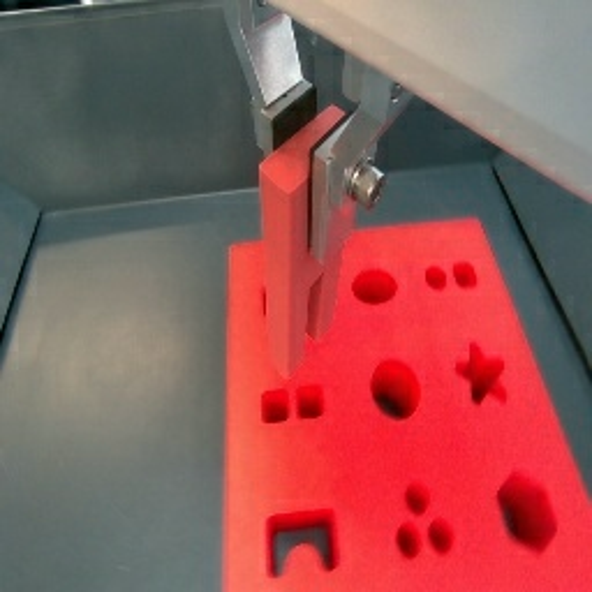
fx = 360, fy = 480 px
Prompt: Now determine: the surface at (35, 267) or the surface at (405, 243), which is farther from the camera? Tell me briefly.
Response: The surface at (35, 267), by depth.

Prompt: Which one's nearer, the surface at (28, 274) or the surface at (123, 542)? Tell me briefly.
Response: The surface at (123, 542).

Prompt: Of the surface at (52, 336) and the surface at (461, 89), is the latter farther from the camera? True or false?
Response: false

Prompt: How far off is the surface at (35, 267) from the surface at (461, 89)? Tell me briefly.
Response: Approximately 438 millimetres.

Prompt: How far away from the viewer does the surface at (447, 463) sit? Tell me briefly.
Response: It's roughly 237 millimetres from the lens.

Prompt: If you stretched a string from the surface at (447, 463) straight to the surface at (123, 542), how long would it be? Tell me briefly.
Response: ~236 millimetres

